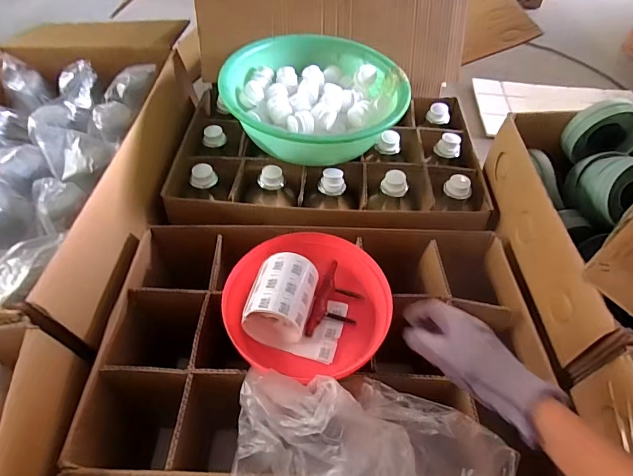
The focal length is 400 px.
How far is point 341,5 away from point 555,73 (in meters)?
1.29

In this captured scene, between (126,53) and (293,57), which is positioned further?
(126,53)

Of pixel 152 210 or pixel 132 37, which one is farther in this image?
pixel 132 37

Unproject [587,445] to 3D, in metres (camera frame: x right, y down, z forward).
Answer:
(0.198, 0.151, 0.294)

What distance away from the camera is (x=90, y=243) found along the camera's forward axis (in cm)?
62.0

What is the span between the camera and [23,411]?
1.446 ft

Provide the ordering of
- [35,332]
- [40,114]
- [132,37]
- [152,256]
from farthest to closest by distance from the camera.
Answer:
1. [132,37]
2. [40,114]
3. [152,256]
4. [35,332]

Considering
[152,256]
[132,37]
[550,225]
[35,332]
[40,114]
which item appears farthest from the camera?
[132,37]

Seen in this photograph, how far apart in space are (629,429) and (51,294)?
0.71 metres

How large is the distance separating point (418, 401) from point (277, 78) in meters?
0.67

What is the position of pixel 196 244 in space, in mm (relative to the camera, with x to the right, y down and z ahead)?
(-239, 13, 800)

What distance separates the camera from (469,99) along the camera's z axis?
148.1 centimetres

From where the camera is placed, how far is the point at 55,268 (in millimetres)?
553

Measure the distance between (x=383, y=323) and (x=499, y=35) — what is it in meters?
0.94

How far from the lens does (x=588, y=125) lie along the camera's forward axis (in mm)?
758

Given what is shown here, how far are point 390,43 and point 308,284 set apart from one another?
0.66 meters

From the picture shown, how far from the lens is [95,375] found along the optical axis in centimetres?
52.8

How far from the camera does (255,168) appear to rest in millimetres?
828

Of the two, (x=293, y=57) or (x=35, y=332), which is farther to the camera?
(x=293, y=57)

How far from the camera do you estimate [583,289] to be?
0.52 meters

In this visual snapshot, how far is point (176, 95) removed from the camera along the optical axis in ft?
3.00

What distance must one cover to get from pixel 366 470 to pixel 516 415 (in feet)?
0.65

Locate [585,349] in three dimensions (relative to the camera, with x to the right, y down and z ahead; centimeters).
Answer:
(35.0, 14.4, 52.5)
